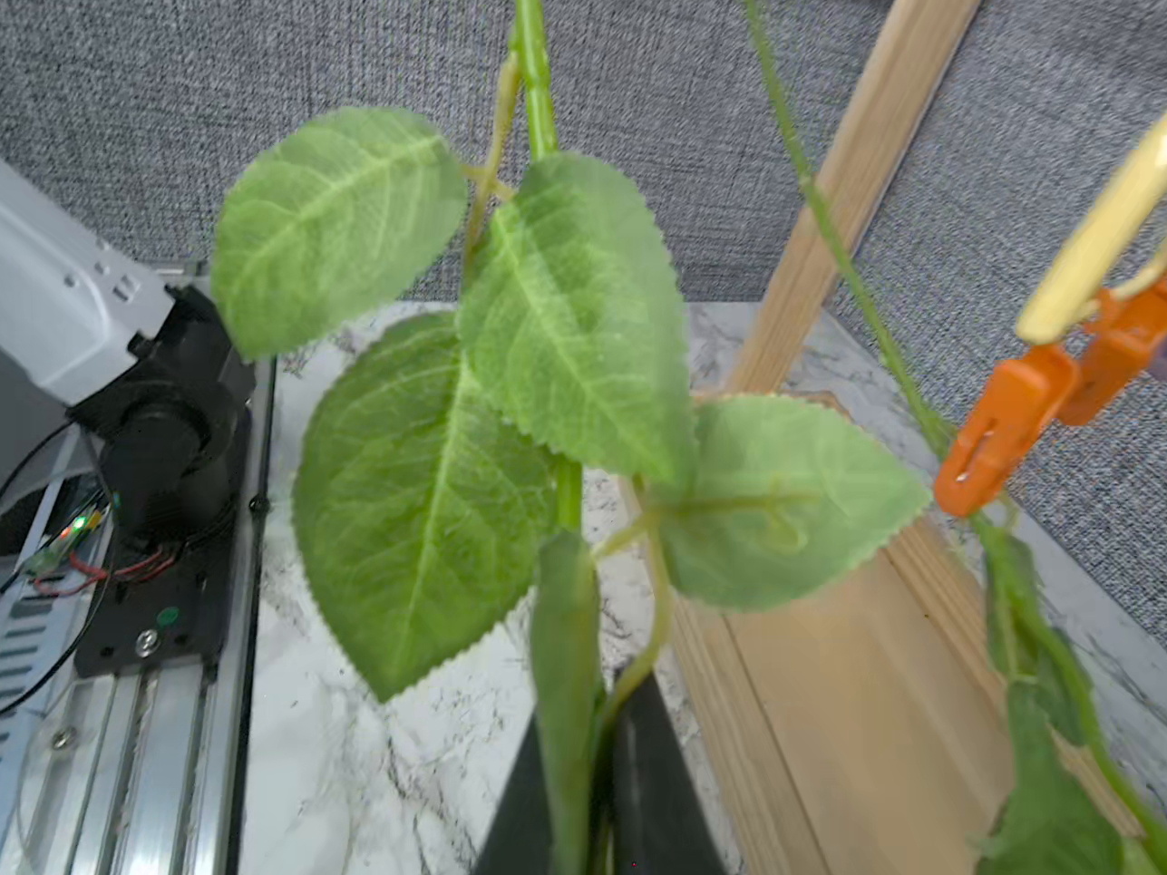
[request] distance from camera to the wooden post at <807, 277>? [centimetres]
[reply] 48 centimetres
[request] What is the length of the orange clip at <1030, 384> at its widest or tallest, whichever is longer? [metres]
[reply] 0.06 metres
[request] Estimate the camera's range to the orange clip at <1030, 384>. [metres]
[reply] 0.18 metres
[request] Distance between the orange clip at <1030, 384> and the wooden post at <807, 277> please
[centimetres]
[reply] 31 centimetres
